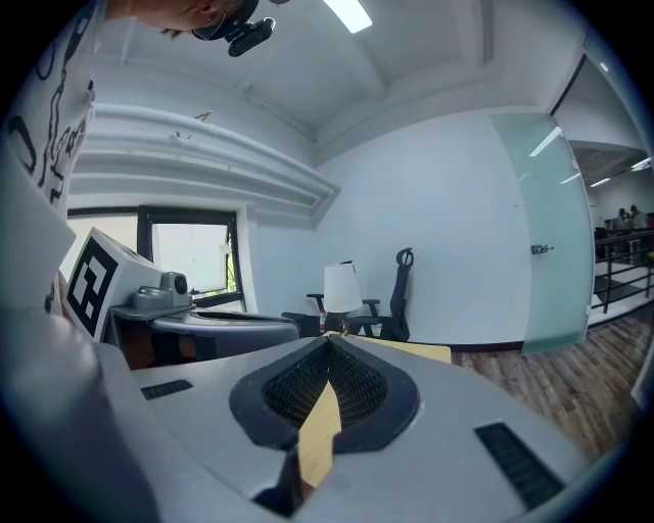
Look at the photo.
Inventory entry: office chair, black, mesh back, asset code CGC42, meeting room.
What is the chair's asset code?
The chair's asset code is CGC42.

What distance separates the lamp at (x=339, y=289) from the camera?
56 centimeters

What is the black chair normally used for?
It is normally used for sitting on, such as at a desk.

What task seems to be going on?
The gripper seems to be held near a table with a lamp on it, but the exact task isn't clear.

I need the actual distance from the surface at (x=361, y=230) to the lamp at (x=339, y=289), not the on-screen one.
127 centimeters

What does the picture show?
A fisheye view from a gripper shows a white-walled room with a black office chair, a small lamp with a white shade, a window and an open frosted glass door.

